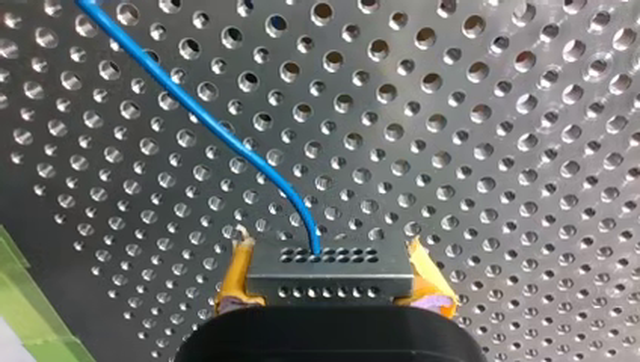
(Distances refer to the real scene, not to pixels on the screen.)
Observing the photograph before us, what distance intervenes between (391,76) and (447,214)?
0.277 ft

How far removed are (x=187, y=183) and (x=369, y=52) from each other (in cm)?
11.5

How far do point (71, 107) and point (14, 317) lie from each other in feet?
0.575

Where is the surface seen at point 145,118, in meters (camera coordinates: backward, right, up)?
(-0.221, -0.086, 0.037)

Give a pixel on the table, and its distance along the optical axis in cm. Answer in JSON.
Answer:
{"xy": [489, 113], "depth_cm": 21.4}

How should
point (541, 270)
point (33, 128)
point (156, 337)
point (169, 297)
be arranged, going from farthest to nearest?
1. point (156, 337)
2. point (169, 297)
3. point (541, 270)
4. point (33, 128)

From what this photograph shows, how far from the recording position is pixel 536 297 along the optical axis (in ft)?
0.909

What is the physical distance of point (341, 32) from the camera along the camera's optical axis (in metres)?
0.195

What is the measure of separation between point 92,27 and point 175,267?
141 millimetres

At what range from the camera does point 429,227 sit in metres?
0.251

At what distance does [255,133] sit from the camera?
8.79 inches

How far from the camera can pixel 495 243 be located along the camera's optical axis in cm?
25.8

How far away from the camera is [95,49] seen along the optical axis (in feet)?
0.668

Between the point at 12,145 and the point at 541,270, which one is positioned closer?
the point at 12,145

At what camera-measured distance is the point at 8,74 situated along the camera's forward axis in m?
0.211

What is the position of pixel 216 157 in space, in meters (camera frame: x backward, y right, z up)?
(-0.232, -0.054, 0.018)

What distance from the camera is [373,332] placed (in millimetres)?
77

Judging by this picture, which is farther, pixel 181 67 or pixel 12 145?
pixel 12 145
